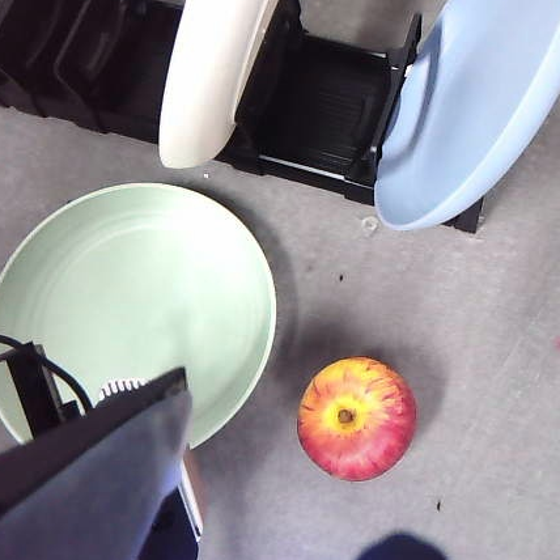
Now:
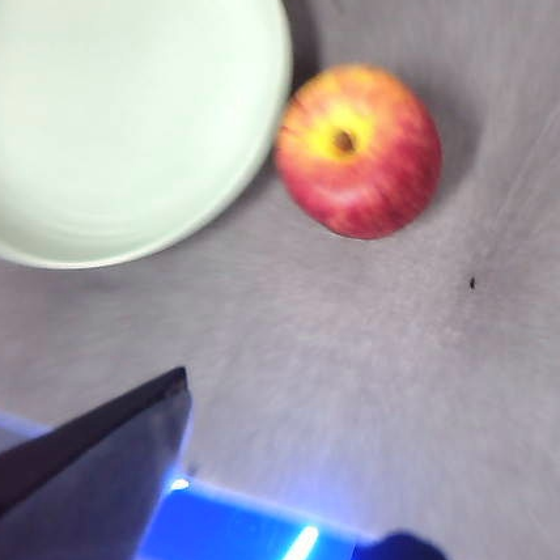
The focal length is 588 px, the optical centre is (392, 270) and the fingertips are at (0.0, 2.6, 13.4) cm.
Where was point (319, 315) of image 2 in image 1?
[321, 528]
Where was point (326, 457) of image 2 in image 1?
out of view
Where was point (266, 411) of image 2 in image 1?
out of view
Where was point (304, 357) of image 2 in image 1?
out of view
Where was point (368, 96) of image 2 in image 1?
[364, 384]
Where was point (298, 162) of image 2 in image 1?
[315, 433]
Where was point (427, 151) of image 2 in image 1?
[405, 426]
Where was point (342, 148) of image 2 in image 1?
[345, 421]
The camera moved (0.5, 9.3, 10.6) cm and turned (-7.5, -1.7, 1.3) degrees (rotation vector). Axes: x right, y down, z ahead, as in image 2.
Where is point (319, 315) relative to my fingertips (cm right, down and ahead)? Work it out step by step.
Same point in image 1: (321, 528)
Lens distortion: small
Corrected for the turn = (321, 528) rotated by (7.5, 1.7, -1.3) degrees = (346, 441)
Shift in y = 441 − 315 = 126 px
Pixels from centre = 441 − 270 = 171 px
Depth = (focal length × move down − pixels from centre × move ahead) ÷ shift = (588 × 9.3 − 171 × 10.6) ÷ 126 = (5468.4 − 1812.6) ÷ 126 = 3655.8 ÷ 126 = 29.0 cm
Right of the camera = (x − centre x) × depth ÷ focal length = (319 − 392) × 29.0 ÷ 588 = -3.6 cm
Down from the camera = (y − centre y) × depth ÷ focal length = (315 − 270) × 29.0 ÷ 588 = 2.2 cm
From the fingertips = (right, down, depth) − fingertips = (-3.6, 2.2, 29.0) − (0.0, 2.6, 13.4) = (-3.6, -0.4, 15.6) cm
Is that point where the fingertips would close? no
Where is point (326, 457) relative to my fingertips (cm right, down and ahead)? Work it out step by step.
Same point in image 1: out of view, so can't triangulate
Estimated depth ≈ 28.4 cm
Right of the camera = (x − centre x) × depth ÷ focal length = (326 − 392) × 28.4 ÷ 588 = -3.2 cm
Down from the camera = (y − centre y) × depth ÷ focal length = (457 − 270) × 28.4 ÷ 588 = 9.0 cm
From the fingertips = (right, down, depth) − fingertips = (-3.2, 9.0, 28.4) − (0.0, 2.6, 13.4) = (-3.2, 6.4, 15.0) cm
Is that point where the fingertips would close? no
